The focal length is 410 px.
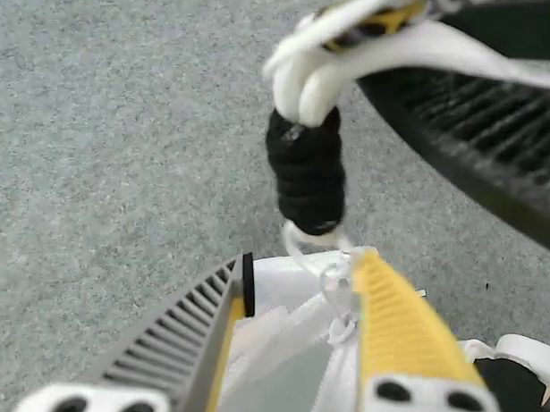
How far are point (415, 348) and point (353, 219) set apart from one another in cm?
27.3

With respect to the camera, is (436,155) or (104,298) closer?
(436,155)

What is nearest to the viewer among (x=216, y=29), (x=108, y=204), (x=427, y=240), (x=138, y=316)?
(x=138, y=316)

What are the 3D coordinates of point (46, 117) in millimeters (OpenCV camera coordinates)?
(-202, -79, 359)

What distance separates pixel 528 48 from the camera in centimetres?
9.3

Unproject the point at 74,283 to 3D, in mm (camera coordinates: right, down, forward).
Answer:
(-151, 58, 306)

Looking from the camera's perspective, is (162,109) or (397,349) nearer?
(397,349)

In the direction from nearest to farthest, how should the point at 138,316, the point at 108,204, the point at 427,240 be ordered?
the point at 138,316
the point at 108,204
the point at 427,240

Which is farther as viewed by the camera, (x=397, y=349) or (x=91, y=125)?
(x=91, y=125)

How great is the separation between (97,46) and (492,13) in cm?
39.7

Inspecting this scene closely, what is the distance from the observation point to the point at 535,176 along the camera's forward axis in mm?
75

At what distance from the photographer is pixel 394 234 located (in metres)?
0.370

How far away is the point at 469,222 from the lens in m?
0.389

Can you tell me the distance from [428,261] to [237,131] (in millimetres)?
211

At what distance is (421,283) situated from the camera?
0.355 m

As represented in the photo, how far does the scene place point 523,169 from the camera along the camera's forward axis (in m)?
0.076

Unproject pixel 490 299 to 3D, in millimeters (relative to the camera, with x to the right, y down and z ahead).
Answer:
(188, 82, 360)

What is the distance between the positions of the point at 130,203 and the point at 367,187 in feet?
0.701

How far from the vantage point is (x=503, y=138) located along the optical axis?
79mm

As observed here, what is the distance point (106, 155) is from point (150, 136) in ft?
0.136

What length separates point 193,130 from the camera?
1.243 feet

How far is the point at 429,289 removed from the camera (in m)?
0.354

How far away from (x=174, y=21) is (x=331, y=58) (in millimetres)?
384
